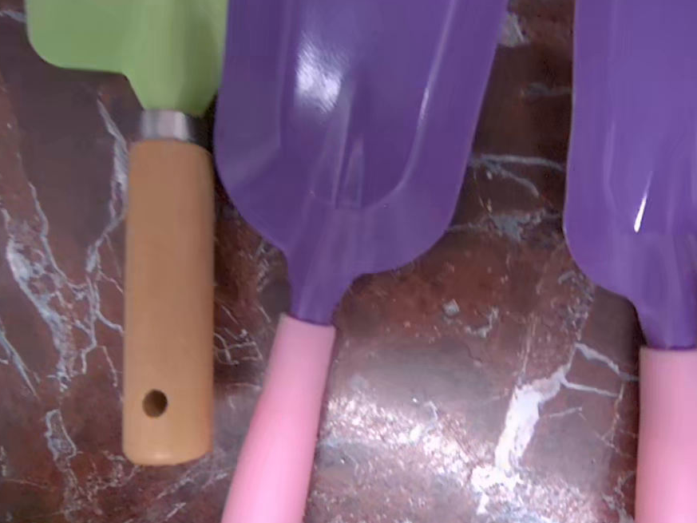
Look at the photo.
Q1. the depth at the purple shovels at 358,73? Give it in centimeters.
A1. About 14.7 centimeters.

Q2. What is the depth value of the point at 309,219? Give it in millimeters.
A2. About 162 millimeters.

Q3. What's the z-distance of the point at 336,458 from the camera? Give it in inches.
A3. About 6.9 inches.

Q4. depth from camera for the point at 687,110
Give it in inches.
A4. About 5.3 inches.

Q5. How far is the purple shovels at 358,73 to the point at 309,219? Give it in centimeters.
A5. About 4.1 centimeters.

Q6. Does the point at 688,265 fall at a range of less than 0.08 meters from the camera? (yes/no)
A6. No.

